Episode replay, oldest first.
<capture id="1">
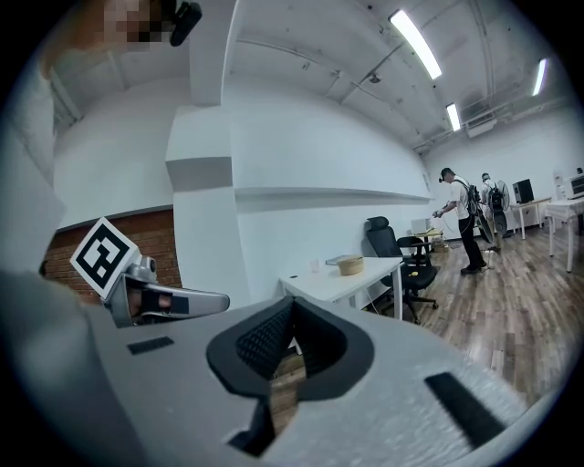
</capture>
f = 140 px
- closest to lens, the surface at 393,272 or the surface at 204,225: The surface at 204,225
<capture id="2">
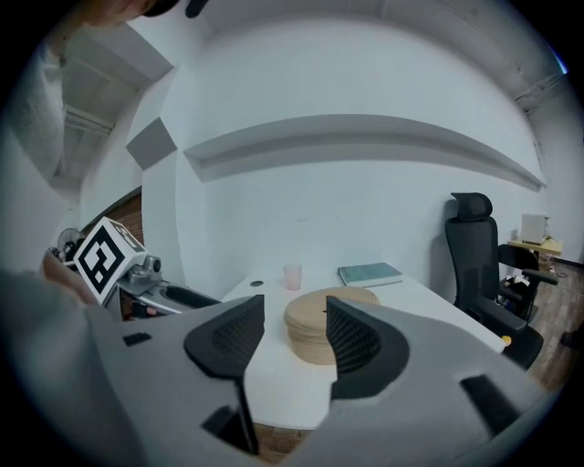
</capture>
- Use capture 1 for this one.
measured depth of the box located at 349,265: 853 millimeters
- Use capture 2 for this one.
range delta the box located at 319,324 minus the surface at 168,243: -371 millimeters
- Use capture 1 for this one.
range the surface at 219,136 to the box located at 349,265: 1223 millimeters
